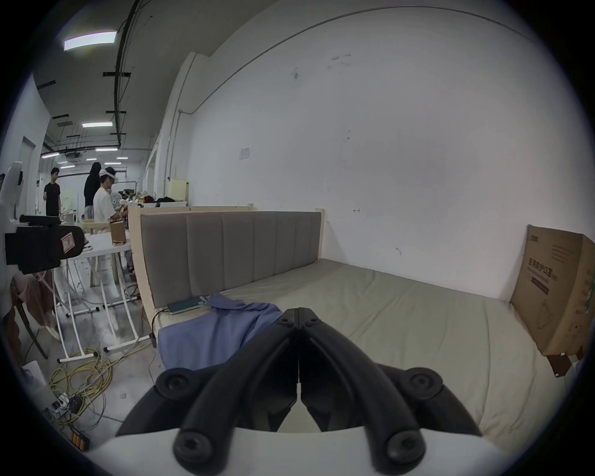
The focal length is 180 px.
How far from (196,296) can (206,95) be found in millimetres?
3981

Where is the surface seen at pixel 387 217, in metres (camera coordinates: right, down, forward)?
(0.581, -0.137, 1.036)

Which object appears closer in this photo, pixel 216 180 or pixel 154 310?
pixel 154 310

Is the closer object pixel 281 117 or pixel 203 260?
pixel 203 260

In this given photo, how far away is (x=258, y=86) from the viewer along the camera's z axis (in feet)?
5.445

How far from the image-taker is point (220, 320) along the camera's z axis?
19.94 inches

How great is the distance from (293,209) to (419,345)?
51.66 inches

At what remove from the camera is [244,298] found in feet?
2.226

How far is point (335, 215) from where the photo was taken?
4.156 ft

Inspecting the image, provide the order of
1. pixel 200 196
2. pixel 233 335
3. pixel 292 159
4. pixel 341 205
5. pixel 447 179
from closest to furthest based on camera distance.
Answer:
pixel 233 335 < pixel 447 179 < pixel 341 205 < pixel 292 159 < pixel 200 196

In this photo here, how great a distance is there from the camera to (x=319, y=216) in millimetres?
1247

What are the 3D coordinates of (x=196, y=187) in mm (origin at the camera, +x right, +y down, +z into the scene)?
(-1919, -972, 2896)

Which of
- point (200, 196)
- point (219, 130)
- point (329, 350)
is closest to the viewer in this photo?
point (329, 350)

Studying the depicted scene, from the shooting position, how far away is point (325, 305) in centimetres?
67.3

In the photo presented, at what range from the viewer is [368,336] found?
480mm

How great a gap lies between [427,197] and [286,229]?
876mm

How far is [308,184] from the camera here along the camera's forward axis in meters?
1.388

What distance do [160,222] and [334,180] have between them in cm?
112.6

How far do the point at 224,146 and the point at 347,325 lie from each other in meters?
2.574

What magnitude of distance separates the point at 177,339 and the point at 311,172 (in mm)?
1360

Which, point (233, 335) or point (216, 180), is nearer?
point (233, 335)

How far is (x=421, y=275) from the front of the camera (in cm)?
91.5

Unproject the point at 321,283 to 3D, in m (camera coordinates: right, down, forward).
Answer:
(0.127, 0.232, 0.888)
